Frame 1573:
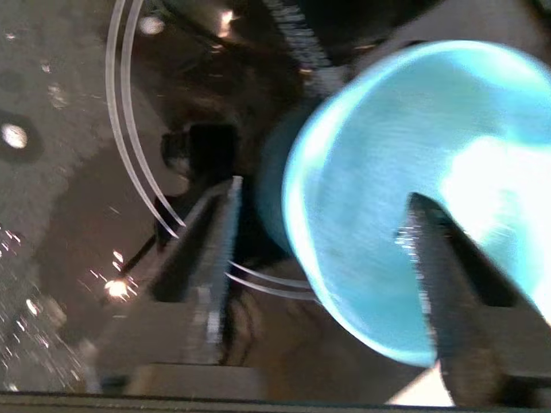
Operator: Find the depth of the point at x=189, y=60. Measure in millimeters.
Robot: 176
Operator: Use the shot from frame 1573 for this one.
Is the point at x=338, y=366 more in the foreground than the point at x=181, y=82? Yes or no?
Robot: no
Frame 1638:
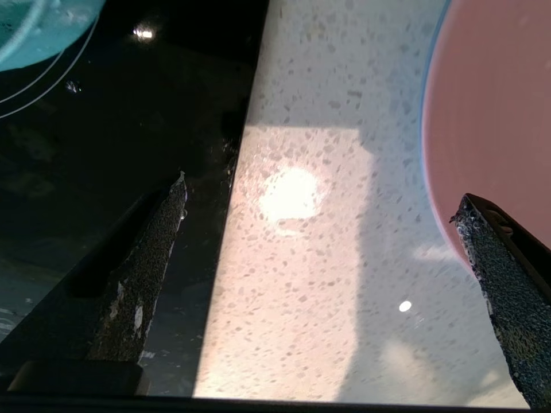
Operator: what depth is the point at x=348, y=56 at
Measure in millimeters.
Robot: 166
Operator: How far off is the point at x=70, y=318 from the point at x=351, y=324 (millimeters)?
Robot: 193
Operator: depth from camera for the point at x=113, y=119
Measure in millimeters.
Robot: 178
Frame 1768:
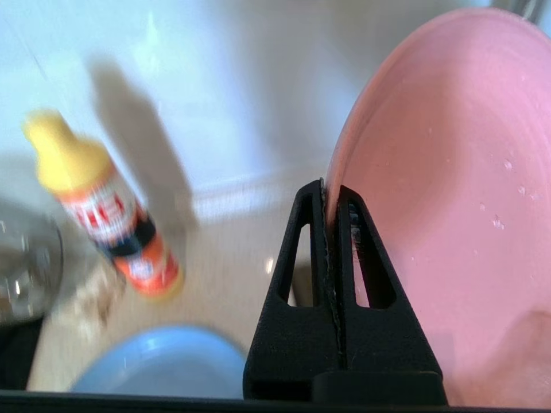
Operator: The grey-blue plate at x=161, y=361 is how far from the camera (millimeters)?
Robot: 388
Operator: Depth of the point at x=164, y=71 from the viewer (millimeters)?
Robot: 377
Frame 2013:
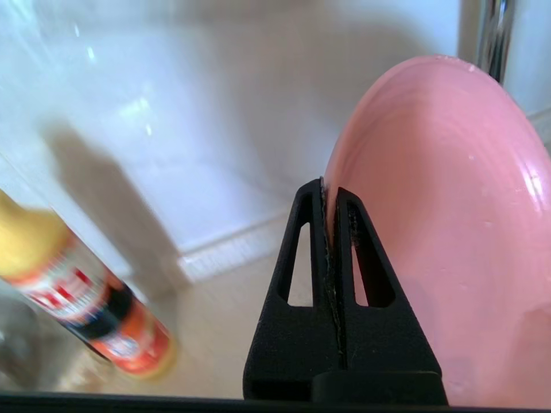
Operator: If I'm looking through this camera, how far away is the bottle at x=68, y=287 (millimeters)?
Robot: 283
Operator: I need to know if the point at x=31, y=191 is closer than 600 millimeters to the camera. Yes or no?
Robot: yes
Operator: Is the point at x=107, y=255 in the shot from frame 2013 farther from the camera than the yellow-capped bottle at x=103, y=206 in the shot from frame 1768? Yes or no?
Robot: yes
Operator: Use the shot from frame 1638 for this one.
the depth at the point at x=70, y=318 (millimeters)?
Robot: 73
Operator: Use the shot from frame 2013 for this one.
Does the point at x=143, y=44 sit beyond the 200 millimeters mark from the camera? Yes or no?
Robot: yes
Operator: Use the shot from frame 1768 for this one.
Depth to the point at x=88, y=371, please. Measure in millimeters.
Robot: 380
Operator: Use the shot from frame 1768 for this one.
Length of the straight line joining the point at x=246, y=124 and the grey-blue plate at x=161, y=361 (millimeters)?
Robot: 273
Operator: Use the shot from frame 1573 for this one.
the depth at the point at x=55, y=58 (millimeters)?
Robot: 164
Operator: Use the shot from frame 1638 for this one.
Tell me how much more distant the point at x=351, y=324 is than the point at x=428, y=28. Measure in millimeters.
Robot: 75
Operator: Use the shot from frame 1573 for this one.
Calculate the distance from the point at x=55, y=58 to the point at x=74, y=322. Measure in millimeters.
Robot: 115
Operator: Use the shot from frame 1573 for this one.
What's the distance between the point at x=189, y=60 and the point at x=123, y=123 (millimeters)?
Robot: 42
